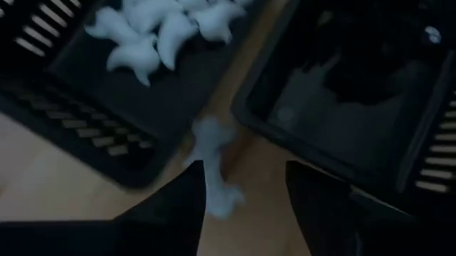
If the camera had to face away from the white ghost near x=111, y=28, which way would it rotate, left or right?
right
If this photo were rotated 180 degrees, would the white ghost end up right of centre?
yes
